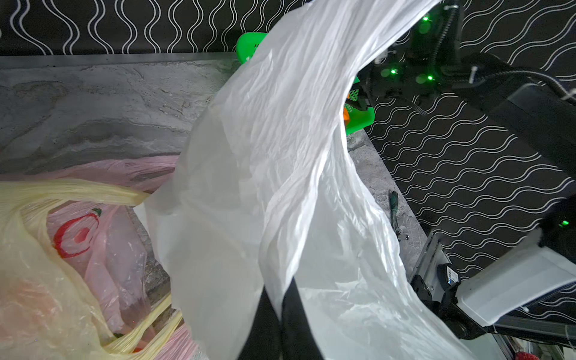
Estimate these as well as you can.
For this image, determine the depth of the spot at pixel [147, 337].
Answer:
257 millimetres.
For this image, determine the depth of the pink bag @ [102, 249].
Answer:
267 millimetres.
For this image, determine the depth of the spot at pixel [139, 234].
Answer:
293 millimetres.
For this image, determine the depth of the spot at pixel [98, 91].
Answer:
329 millimetres.
For this image, determine the depth of the spot at pixel [88, 202].
Answer:
274 millimetres.
